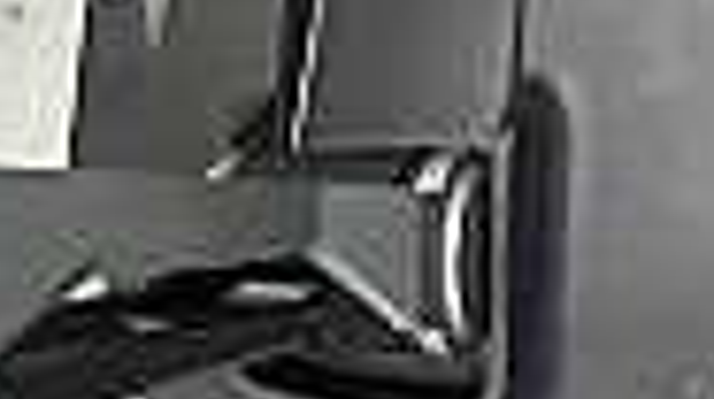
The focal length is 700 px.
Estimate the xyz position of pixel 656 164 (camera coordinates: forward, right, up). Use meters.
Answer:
(0.383, 0.171, 0.020)

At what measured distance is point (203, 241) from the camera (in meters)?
0.244

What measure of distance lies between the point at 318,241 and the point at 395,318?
2.54 inches

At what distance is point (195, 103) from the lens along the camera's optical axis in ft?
1.902

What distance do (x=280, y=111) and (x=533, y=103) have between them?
0.673ft

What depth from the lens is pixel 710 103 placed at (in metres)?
0.377

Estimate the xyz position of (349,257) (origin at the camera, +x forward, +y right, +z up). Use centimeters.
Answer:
(31.6, -0.3, -2.6)

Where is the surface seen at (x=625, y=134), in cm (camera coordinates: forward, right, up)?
(39.4, 15.7, 3.8)

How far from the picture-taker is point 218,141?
1.838 ft

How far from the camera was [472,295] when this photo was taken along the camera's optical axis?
0.368 meters

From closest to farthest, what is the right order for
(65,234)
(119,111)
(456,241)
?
(65,234)
(456,241)
(119,111)

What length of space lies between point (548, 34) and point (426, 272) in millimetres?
180

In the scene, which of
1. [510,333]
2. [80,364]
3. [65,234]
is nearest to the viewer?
[65,234]

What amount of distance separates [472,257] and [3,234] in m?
0.239

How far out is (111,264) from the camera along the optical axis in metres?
0.214

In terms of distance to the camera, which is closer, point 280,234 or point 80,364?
point 80,364

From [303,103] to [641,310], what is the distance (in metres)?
0.304

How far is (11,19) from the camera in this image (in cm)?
114.1

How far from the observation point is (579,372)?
384 millimetres

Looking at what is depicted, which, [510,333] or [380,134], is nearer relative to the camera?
[510,333]

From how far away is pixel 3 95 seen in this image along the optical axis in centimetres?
115.5

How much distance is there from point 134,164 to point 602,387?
418mm

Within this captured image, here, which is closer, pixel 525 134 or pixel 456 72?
pixel 525 134
